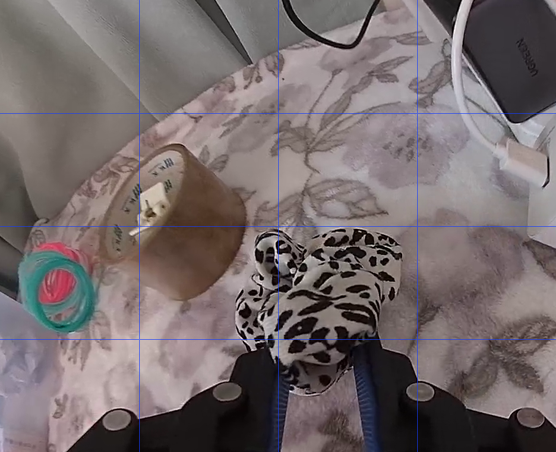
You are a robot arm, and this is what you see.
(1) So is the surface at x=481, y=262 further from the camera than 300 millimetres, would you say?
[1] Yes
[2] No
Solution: [2]
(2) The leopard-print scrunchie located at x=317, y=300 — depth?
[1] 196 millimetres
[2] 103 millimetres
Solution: [2]
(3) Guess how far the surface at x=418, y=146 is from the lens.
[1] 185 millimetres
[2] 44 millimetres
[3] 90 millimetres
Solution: [1]
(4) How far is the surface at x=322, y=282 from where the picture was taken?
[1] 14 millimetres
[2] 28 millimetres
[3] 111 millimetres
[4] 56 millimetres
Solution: [3]
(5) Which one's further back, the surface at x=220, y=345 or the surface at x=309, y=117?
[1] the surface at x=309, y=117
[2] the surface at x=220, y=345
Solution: [1]
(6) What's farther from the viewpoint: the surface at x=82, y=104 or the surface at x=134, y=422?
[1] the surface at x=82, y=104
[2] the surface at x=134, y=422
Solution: [1]
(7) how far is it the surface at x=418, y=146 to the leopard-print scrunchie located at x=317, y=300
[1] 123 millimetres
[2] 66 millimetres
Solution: [1]
